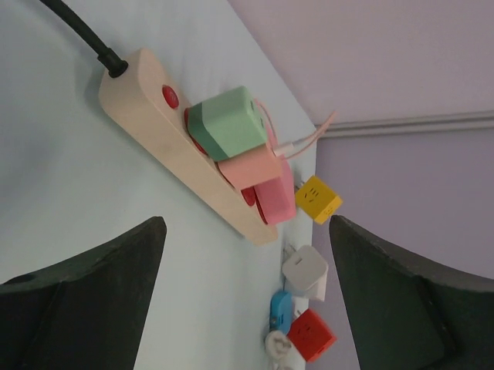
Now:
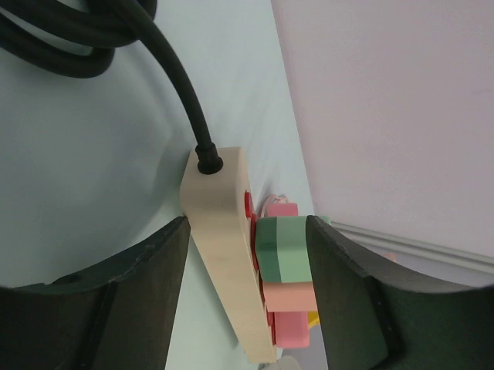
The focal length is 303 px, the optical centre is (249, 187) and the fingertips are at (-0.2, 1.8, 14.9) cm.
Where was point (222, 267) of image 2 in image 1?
[172, 156]
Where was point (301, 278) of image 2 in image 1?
[244, 148]
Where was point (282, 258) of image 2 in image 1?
[214, 133]
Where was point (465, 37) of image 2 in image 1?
out of view
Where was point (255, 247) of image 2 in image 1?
[189, 133]
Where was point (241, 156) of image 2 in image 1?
[147, 53]
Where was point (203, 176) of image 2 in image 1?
[114, 79]
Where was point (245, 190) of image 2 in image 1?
[162, 84]
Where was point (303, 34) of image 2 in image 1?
out of view
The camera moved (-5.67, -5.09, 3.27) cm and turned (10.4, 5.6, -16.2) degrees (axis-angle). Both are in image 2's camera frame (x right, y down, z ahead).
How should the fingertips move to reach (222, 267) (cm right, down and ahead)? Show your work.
Same point in image 1: (172, 156)
Lens distortion: small
With the camera's turn undone = (172, 156) rotated by (-10.4, -5.6, 16.2) degrees = (145, 185)
Parallax in y = 185 - 267 = -82 px
Pixels from centre = 185 - 187 = -2 px
Depth = (focal length · move down - pixels from centre · move ahead) / parallax = (303 · (-5.09) - (-2) · 3.27) / (-82) = (-1542.27 - (-6.54)) / (-82) = -1535.73 / (-82) = 18.7 cm
Right of the camera = (x - centre x) · depth / focal length = (222 - 249) · 18.7 / 303 = -1.7 cm
Down from the camera = (y - centre y) · depth / focal length = (267 - 187) · 18.7 / 303 = 4.9 cm
From the fingertips = (right, down, depth) - fingertips = (-1.7, 4.9, 18.7) - (-0.2, 1.8, 14.9) = (-1.5, 3.1, 3.8) cm
Between the fingers? no
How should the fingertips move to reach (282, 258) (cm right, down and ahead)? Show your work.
Same point in image 1: (214, 133)
Lens distortion: small
With the camera's turn undone = (214, 133) rotated by (-10.4, -5.6, 16.2) degrees = (194, 176)
Parallax in x = 194 - 282 = -88 px
Pixels from centre = 194 - 249 = -55 px
Depth = (focal length · move right - pixels from centre · move ahead) / parallax = (303 · (-5.67) - (-55) · 3.27) / (-88) = (-1718.01 - (-179.85)) / (-88) = -1538.16 / (-88) = 17.5 cm
Right of the camera = (x - centre x) · depth / focal length = (282 - 249) · 17.5 / 303 = 1.9 cm
Down from the camera = (y - centre y) · depth / focal length = (258 - 187) · 17.5 / 303 = 4.1 cm
From the fingertips = (right, down, depth) - fingertips = (1.9, 4.1, 17.5) - (-0.2, 1.8, 14.9) = (2.1, 2.3, 2.6) cm
Between the fingers? no
